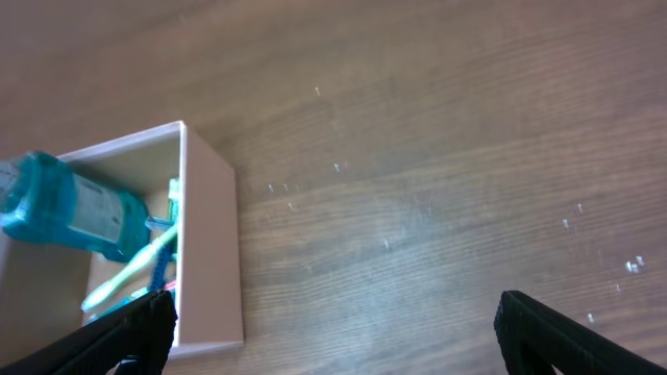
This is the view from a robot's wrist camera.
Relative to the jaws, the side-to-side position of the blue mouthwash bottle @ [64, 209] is 23.1 cm left.
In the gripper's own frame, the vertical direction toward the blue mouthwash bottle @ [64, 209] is down.
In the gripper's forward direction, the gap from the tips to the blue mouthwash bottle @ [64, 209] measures 18.1 cm.
